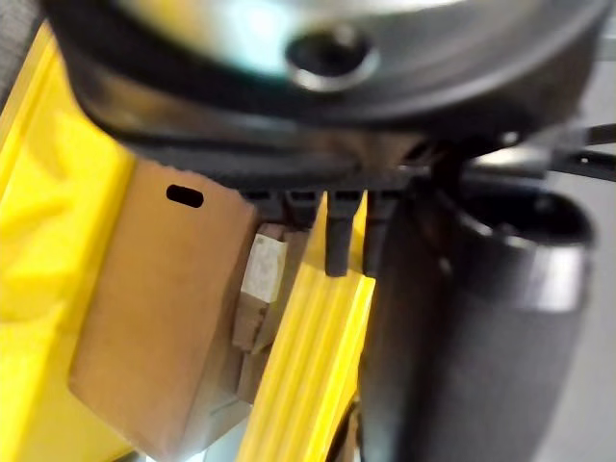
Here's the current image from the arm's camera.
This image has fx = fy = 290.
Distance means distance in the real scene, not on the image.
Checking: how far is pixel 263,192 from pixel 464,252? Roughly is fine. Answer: 8 cm
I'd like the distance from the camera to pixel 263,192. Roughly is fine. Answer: 11 cm
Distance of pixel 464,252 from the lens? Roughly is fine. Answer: 5 cm
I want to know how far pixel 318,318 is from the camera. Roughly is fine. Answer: 18 cm
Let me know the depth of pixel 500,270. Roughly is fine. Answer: 4 cm
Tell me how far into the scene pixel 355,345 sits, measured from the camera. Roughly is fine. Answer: 17 cm
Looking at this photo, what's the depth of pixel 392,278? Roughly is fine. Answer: 6 cm
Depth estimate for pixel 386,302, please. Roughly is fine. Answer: 6 cm
